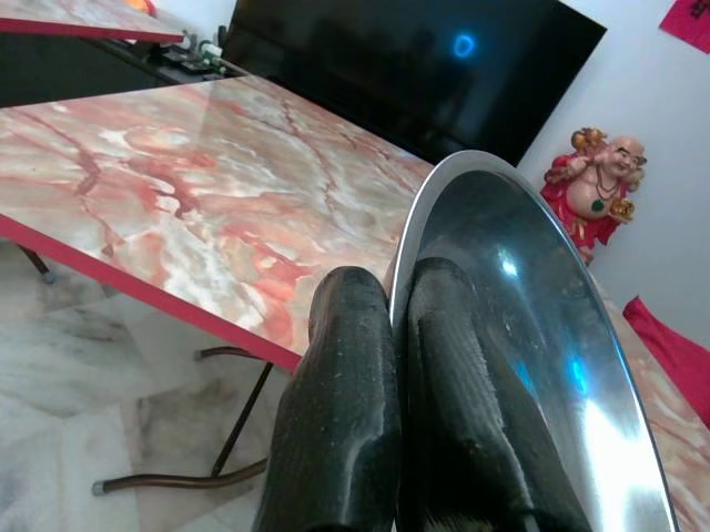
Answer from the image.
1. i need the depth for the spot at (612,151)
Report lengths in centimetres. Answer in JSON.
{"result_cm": 136.9}
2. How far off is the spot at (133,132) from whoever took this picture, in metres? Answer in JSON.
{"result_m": 0.515}
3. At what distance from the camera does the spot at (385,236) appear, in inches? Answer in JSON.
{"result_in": 23.3}
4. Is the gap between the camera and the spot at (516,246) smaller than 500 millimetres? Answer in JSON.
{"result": true}
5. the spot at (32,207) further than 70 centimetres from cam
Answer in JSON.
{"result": false}
